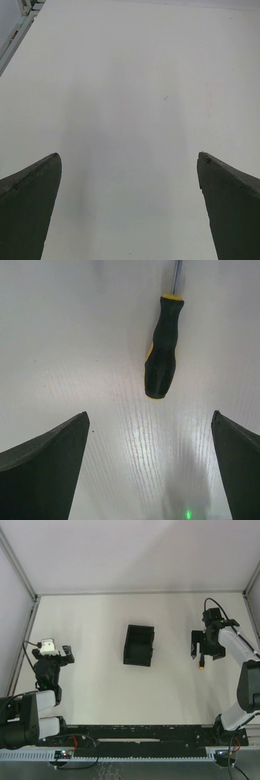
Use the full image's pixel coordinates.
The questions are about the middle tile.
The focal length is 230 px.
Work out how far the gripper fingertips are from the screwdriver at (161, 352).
about 54 millimetres
